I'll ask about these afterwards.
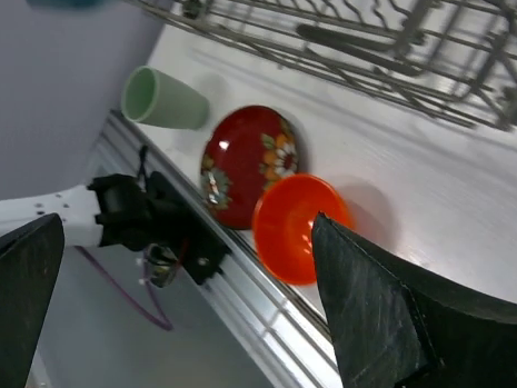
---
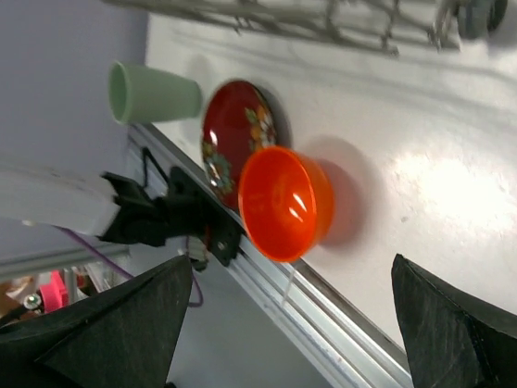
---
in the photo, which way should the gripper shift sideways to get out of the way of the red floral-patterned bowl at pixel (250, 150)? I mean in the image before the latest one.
left
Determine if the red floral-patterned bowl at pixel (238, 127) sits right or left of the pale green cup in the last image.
right
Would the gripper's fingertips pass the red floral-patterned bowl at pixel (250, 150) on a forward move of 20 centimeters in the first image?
No
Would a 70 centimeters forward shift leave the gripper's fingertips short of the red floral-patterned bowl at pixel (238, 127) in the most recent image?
No
